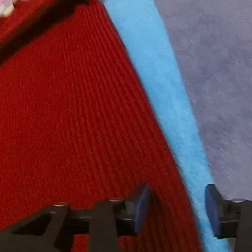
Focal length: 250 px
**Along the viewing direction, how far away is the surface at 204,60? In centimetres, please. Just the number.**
21.6

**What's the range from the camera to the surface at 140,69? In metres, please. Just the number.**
0.246

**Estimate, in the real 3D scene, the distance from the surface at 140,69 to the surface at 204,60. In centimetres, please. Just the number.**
6.4

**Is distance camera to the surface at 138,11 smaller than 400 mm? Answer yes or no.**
Yes

